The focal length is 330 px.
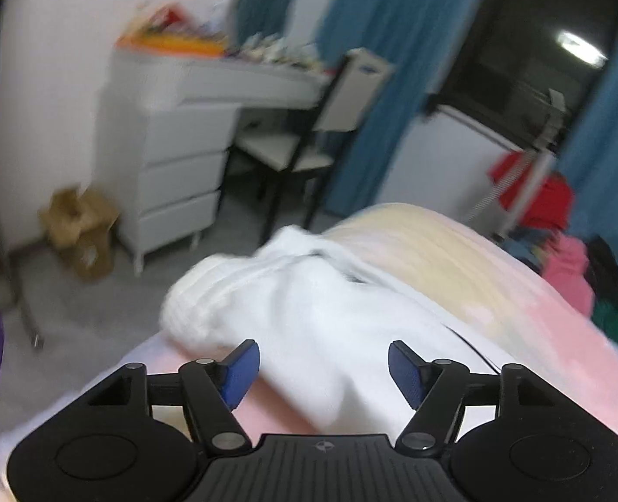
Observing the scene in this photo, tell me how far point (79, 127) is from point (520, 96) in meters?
2.201

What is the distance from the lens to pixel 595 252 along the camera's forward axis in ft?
4.033

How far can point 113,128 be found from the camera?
0.956 metres

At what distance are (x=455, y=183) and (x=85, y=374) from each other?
6.518 ft

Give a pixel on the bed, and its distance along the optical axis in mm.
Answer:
[539, 314], 533 mm

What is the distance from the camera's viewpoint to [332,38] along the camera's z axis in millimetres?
1735

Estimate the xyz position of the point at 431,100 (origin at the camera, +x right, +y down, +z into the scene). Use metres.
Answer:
(0.699, -0.892, 1.661)

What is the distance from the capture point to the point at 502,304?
513 mm

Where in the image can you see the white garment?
[313,314]

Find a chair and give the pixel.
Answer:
(305, 140)

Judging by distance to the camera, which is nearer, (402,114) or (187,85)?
(187,85)

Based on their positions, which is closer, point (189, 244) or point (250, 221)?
point (189, 244)

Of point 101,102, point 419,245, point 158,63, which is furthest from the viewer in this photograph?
point 101,102

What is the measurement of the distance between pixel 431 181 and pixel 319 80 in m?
0.902

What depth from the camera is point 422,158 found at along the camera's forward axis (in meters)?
1.816

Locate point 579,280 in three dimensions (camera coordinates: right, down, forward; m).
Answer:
(1.271, 0.122, 1.143)

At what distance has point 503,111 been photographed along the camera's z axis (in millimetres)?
1524

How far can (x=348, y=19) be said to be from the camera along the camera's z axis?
1.644 metres

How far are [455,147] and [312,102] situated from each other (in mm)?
862

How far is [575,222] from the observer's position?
131.2 centimetres
